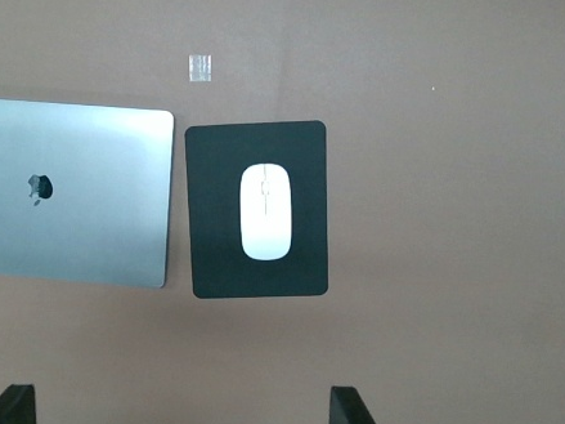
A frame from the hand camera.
Question: The white mouse seen at (264, 183) — how wide is it in reality, in cm? Format: JSON
Answer: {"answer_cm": 5.8}

Question: I'm curious how long the white mouse seen at (264, 183) is. In cm, please. Format: JSON
Answer: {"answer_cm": 11.3}

Question: how far is the silver laptop seen at (37, 190) from the white mouse seen at (264, 183) in real life
In cm, please. Format: JSON
Answer: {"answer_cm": 26.9}

